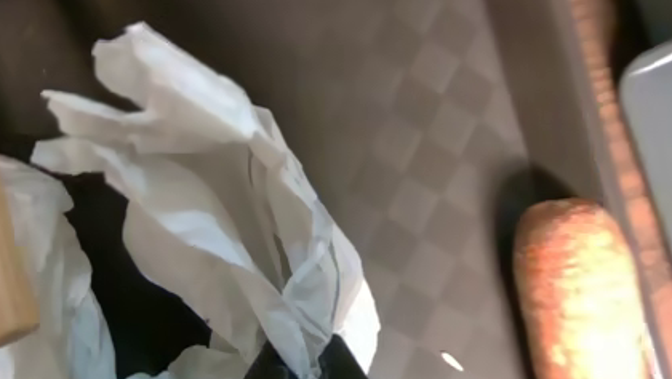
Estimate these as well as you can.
The camera sees the surface at x=364, y=253 at a depth of 0.135 m.
The distance from the surface at x=364, y=253 to the surface at x=588, y=328 is 0.055 m.
The surface at x=621, y=47 appears at a camera distance of 0.166 m.
From the lens, the surface at x=112, y=216 is about 0.117 m away.
